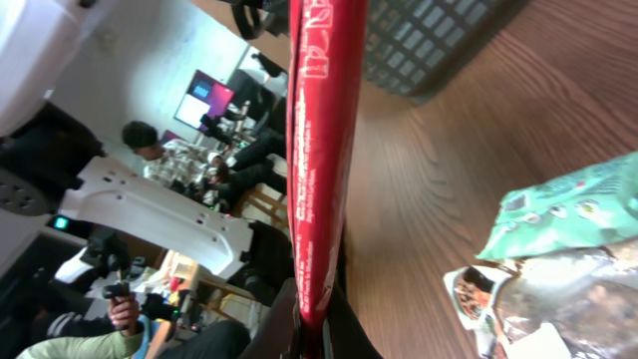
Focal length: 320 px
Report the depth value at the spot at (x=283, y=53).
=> 31.7 inches
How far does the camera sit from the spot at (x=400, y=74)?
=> 19.2 inches
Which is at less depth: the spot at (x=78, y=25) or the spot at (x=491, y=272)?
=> The spot at (x=78, y=25)
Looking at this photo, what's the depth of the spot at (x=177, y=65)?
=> 144.8 inches
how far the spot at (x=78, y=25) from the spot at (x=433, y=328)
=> 15.3 inches
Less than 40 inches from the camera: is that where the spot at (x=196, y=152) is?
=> No
